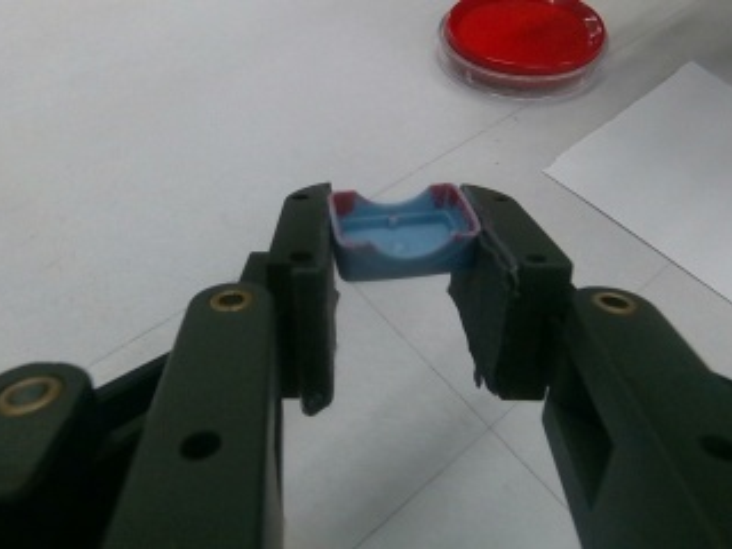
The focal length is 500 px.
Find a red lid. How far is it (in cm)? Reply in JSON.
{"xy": [520, 37], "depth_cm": 23.7}
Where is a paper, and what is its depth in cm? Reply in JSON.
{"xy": [705, 172], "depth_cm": 19.7}
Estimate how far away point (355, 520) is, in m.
0.13
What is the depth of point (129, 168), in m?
0.21
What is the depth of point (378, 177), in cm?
20.3
